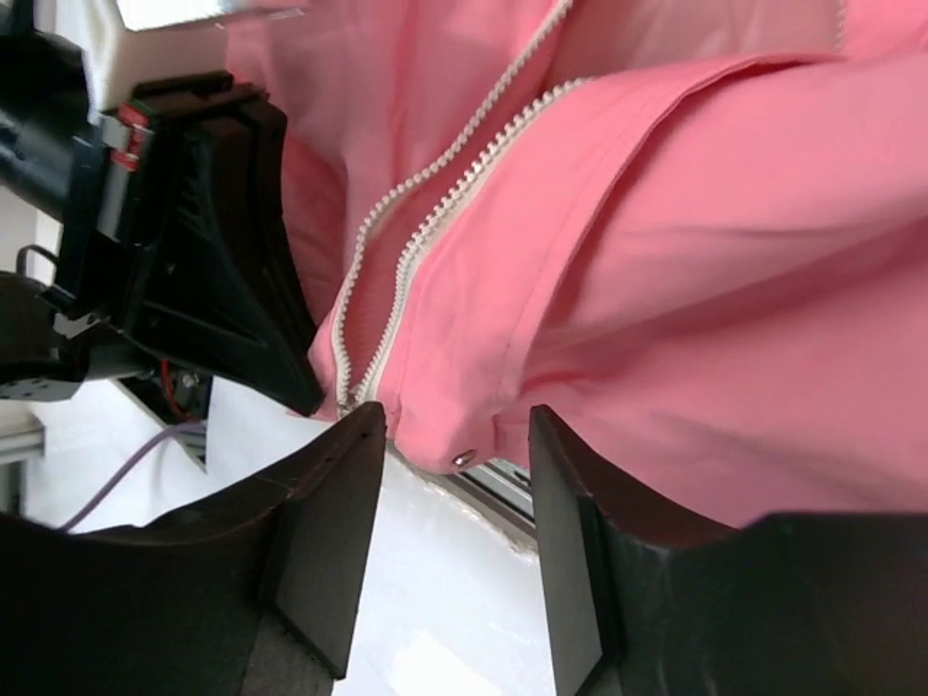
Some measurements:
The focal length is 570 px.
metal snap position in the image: (463, 458)
